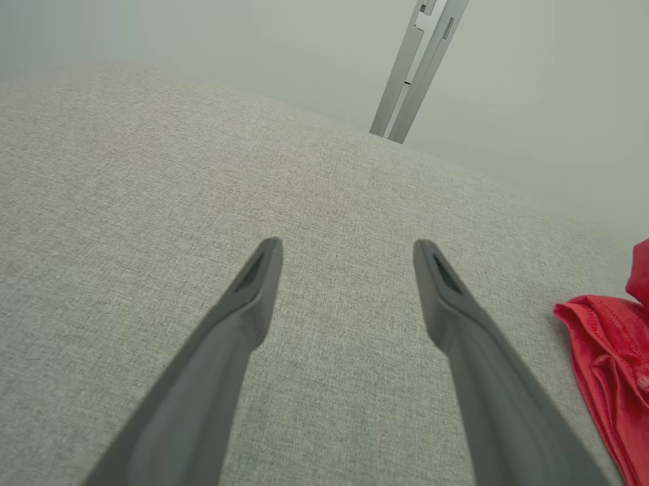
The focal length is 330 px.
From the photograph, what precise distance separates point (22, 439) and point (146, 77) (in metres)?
0.361

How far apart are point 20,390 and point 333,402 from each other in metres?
0.135

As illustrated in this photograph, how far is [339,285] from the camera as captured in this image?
21.1 cm

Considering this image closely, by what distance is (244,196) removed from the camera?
9.73 inches

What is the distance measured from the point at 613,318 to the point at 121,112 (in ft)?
1.350

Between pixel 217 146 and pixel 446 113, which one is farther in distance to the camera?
pixel 446 113

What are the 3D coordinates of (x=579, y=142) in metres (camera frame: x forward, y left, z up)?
(0.648, -0.528, 0.210)

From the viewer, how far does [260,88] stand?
2.217ft

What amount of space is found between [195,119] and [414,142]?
0.521m

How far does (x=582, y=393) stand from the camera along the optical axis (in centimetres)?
19.7

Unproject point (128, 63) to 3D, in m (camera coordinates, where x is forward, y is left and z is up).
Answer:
(0.387, 0.232, 0.213)

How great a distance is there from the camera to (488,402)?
61mm

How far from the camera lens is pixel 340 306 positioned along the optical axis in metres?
0.201

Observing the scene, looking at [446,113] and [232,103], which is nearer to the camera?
[232,103]

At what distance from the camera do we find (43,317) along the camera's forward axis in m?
0.159

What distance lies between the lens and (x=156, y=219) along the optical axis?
21.3 cm

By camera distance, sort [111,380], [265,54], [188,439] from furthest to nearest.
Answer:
[265,54]
[111,380]
[188,439]

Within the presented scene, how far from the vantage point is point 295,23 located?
591 millimetres

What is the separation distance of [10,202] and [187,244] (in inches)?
4.27

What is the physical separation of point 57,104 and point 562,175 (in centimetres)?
86.8

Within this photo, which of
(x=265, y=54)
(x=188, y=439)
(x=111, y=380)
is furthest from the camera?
(x=265, y=54)

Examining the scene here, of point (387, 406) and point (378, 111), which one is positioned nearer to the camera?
point (387, 406)

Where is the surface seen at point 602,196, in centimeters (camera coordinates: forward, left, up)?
(71.5, -63.7, 10.7)
